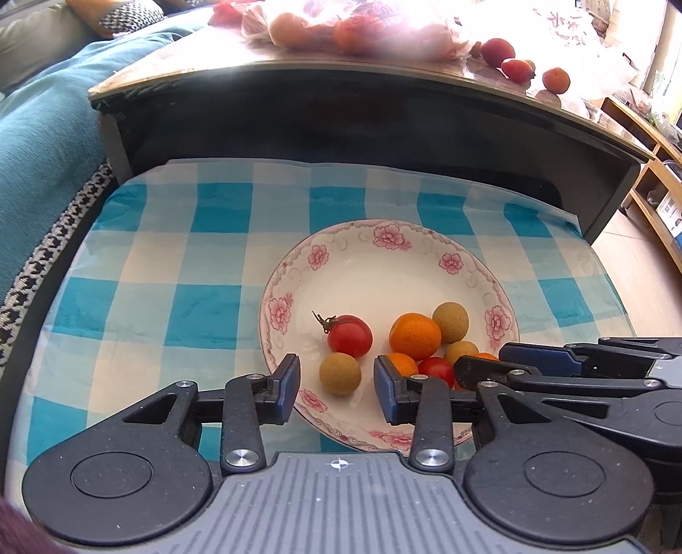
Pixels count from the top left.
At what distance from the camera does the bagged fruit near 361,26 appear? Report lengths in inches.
I'd say 7.6 in.
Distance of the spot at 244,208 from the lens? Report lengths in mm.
293 mm, roughly.
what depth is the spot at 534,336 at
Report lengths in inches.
About 9.5 in from the camera.
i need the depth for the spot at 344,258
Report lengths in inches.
Maybe 10.1 in.
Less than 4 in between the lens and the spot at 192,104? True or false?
False
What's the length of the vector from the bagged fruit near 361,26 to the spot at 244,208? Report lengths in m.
I'd say 0.194 m.
